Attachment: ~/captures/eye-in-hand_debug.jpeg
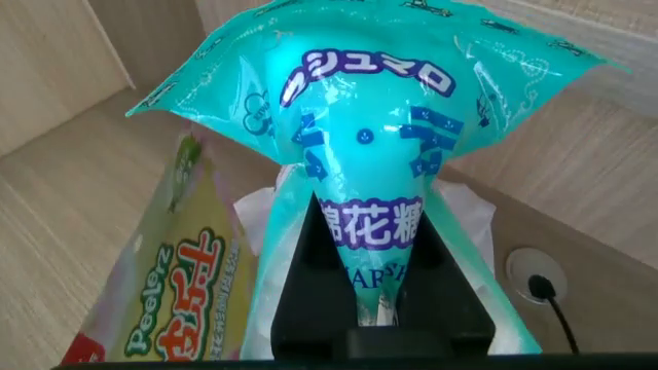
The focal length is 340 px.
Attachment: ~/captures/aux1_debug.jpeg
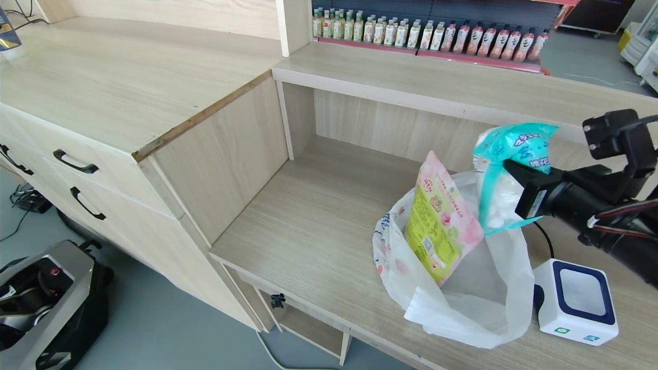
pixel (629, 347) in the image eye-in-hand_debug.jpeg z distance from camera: 32.0 cm
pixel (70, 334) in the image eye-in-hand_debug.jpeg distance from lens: 29.1 cm
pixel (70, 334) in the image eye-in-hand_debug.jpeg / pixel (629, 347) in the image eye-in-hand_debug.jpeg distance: 51.7 cm
